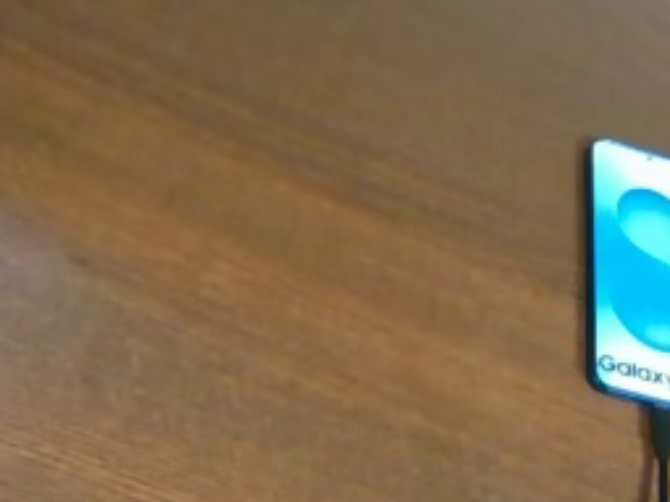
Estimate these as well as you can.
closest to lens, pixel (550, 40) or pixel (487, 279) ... pixel (487, 279)
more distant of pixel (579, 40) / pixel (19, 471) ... pixel (579, 40)
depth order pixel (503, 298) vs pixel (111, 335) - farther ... pixel (503, 298)
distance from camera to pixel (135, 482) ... 333 millimeters
